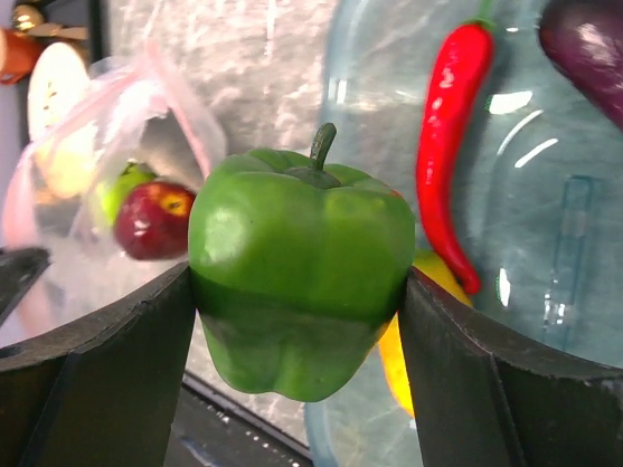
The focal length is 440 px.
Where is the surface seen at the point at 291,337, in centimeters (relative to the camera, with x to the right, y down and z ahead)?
(-0.6, 3.2, 13.6)

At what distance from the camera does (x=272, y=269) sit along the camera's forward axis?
0.398ft

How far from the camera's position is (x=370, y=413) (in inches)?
13.96

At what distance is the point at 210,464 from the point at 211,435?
35mm

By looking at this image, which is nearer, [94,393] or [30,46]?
[94,393]

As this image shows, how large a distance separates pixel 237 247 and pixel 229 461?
432 millimetres

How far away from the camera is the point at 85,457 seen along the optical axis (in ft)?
0.252

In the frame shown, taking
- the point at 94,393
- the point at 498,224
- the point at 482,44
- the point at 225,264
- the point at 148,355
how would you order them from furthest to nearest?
the point at 498,224, the point at 482,44, the point at 225,264, the point at 148,355, the point at 94,393

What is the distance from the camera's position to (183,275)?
13.1 cm

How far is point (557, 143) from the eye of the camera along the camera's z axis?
247mm

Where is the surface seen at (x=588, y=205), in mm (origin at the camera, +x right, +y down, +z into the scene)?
(154, -16, 241)

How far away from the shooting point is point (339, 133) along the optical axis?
337 mm

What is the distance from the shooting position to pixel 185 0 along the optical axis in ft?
1.408

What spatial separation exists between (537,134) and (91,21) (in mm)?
510

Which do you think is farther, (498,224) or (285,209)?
(498,224)

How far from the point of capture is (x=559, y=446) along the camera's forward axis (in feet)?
0.180

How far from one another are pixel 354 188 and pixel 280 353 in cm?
5.8

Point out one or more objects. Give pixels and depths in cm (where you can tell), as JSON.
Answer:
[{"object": "dark red apple", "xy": [154, 219], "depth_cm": 38.5}, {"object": "red chili", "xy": [449, 143], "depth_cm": 25.9}, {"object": "green pepper", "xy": [301, 231], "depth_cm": 11.9}, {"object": "purple eggplant", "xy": [605, 47], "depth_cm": 19.3}, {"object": "green apple", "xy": [123, 190]}]
